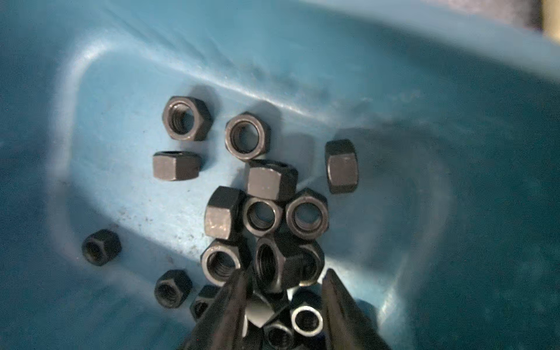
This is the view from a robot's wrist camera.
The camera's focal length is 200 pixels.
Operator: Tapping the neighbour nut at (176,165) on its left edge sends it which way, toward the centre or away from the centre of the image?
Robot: toward the centre
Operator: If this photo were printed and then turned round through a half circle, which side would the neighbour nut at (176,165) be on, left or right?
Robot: right
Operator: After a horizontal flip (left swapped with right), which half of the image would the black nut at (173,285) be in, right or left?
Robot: right
